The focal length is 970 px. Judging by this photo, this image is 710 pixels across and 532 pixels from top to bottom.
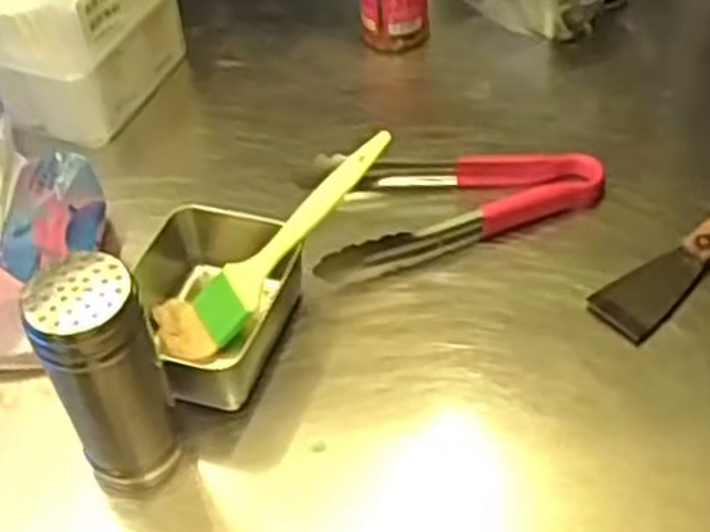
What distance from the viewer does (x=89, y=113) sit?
813 millimetres

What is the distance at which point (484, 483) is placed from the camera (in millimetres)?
602

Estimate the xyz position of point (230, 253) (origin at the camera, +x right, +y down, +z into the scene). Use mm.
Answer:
(-92, -10, 712)

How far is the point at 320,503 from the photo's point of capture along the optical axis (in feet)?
2.063

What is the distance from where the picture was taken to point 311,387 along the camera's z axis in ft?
2.132

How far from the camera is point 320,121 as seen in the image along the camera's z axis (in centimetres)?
84.6

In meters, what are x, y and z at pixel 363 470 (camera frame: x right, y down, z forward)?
(0.005, 0.133, 0.629)

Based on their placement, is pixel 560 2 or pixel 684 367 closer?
pixel 684 367

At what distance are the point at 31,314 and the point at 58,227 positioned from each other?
0.650ft

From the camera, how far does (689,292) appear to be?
2.212 feet

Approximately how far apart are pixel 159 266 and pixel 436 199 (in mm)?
228

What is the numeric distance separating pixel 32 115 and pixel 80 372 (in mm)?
391

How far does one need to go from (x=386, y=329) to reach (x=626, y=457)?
0.179 m

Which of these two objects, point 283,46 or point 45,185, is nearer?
point 45,185

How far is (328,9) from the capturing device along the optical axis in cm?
93.6

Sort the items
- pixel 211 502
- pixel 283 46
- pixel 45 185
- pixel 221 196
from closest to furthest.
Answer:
pixel 211 502, pixel 45 185, pixel 221 196, pixel 283 46

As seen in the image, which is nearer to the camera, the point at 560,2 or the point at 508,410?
the point at 508,410

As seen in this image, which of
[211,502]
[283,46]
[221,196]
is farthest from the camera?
[283,46]

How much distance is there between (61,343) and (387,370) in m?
0.236

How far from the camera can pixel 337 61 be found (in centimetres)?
90.3

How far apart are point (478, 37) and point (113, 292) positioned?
55.4 centimetres

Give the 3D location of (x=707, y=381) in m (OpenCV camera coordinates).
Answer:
(0.233, 0.076, 0.643)

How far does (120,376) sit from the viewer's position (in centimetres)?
55.5
